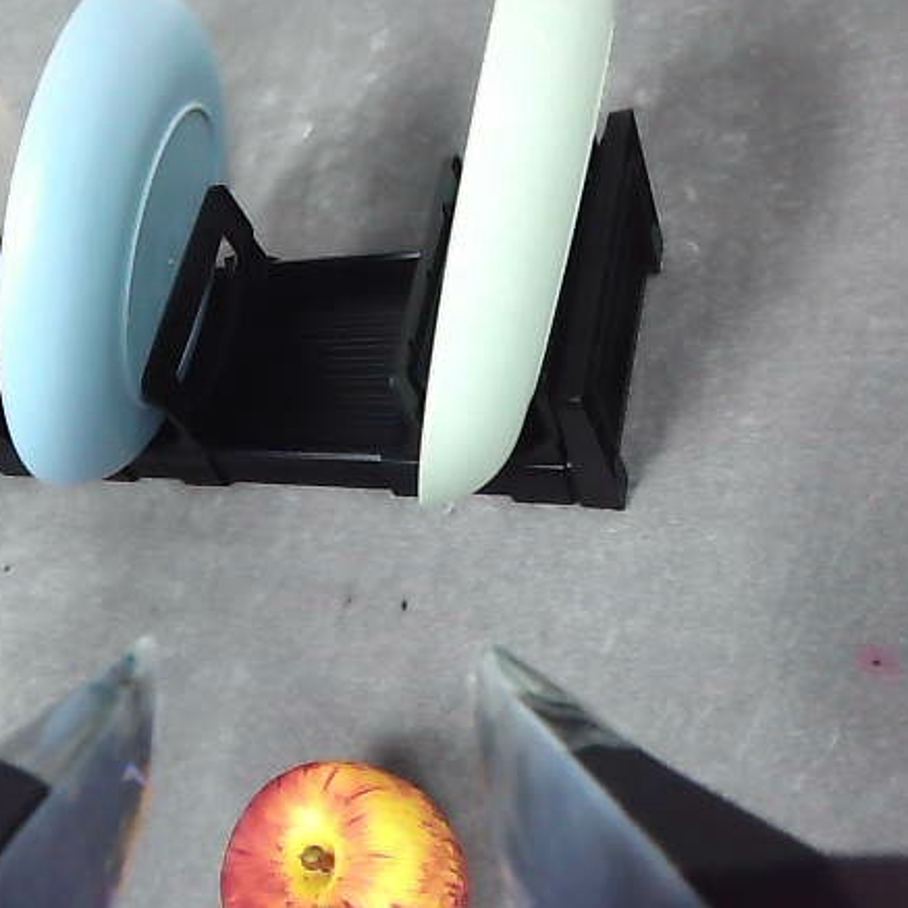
Input: The apple seen at [343, 857] — how much sideways and how much up or down to line up?
Output: Just 0.3 inches to the right and 5.0 inches down.
Input: How far are the fingers' ends from the rack seen at [323, 350]?
Output: 12.6 inches, roughly.
